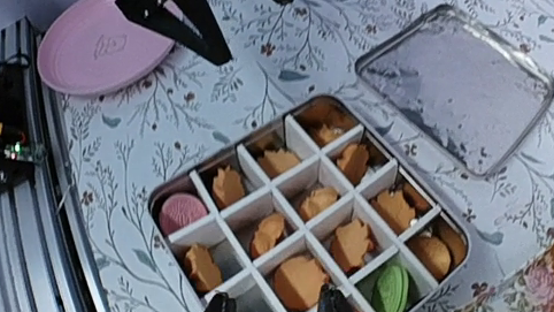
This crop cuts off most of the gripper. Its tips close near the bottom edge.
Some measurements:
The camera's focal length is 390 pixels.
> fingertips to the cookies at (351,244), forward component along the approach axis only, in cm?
14.0
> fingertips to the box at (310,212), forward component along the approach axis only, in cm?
16.1
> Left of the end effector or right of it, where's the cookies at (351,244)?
right
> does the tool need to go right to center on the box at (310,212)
yes
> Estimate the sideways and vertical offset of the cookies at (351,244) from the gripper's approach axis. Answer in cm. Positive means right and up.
[5.8, -12.0]
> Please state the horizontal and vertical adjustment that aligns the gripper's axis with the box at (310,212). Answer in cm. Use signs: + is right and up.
[2.9, -10.6]
